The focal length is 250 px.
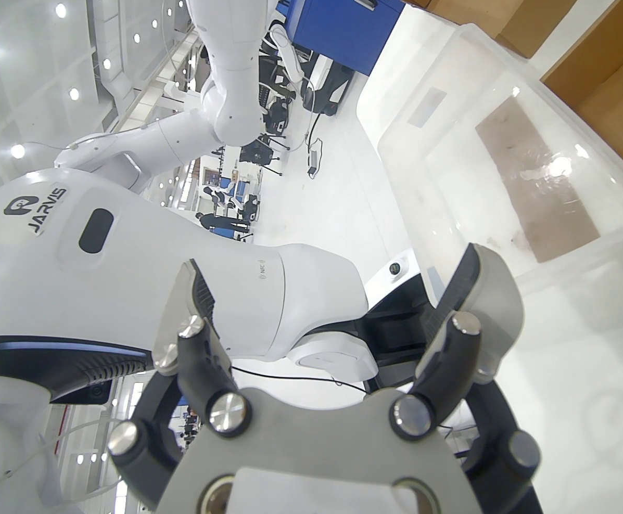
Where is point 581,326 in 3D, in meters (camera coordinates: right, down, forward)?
(0.268, 0.069, 0.228)

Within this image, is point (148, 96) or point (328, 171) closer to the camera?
point (328, 171)

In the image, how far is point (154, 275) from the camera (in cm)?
32.8

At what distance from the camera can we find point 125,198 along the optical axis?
0.349m

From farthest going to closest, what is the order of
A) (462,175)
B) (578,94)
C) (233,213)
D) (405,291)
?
(233,213)
(405,291)
(462,175)
(578,94)

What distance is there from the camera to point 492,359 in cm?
7.2

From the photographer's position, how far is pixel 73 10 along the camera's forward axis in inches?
110.65

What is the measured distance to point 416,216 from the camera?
0.367m

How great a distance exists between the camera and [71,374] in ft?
0.931

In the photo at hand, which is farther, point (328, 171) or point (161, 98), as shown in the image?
point (161, 98)

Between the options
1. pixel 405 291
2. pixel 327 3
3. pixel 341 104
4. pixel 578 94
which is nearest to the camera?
pixel 578 94

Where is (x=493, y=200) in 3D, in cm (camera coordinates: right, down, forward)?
(24.4, -7.5, 31.9)

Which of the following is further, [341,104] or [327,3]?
[341,104]

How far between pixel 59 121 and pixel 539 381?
5.198m

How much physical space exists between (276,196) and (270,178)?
0.603m

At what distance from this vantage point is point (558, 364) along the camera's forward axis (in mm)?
243

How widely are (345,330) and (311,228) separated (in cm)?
200.1

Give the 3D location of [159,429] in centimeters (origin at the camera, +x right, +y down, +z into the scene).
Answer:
(-4.3, 5.0, 7.1)

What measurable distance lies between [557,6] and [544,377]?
0.417 meters

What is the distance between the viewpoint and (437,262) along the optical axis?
1.180 ft

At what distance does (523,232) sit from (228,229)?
12.451 feet

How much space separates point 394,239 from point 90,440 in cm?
478.6

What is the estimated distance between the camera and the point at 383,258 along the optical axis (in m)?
1.540
